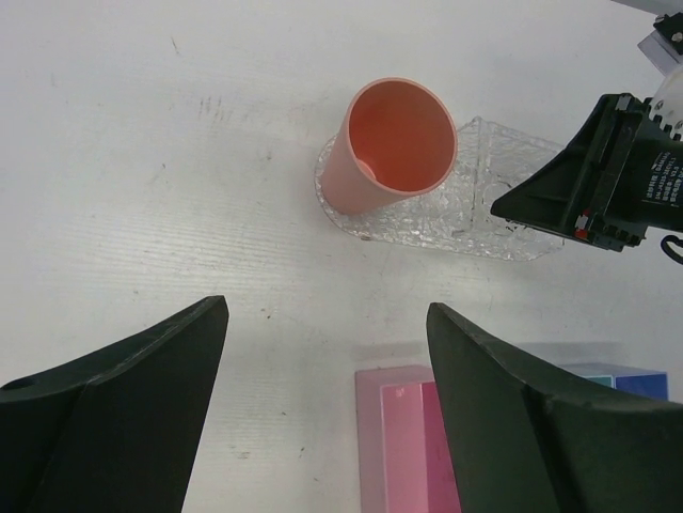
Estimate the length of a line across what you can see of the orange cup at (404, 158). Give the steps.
Real size ≈ 8.5 cm
Edges: (339, 132), (447, 175)
Apparent size = √((447 - 339)² + (175 - 132)²) = 116 px
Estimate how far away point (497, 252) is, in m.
0.463
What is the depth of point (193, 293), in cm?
37.6
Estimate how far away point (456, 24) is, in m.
0.479
